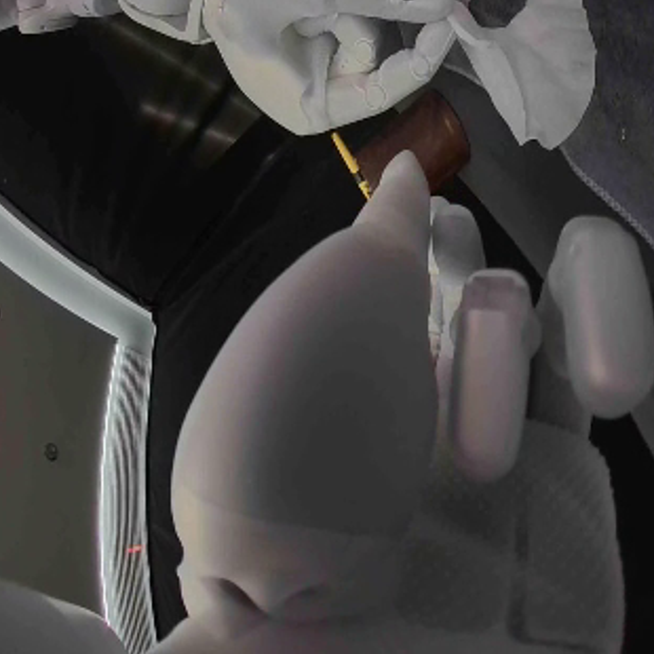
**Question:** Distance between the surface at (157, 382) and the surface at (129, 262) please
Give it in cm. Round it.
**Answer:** 53 centimeters

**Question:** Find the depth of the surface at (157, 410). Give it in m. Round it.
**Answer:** 1.40 meters

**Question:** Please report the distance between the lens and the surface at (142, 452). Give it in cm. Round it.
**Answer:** 137 centimeters

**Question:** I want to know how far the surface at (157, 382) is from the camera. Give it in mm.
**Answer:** 1448 millimeters

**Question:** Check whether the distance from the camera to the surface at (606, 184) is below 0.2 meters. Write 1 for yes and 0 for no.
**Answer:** 1

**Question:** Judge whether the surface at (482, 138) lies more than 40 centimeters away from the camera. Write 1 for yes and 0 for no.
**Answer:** 0

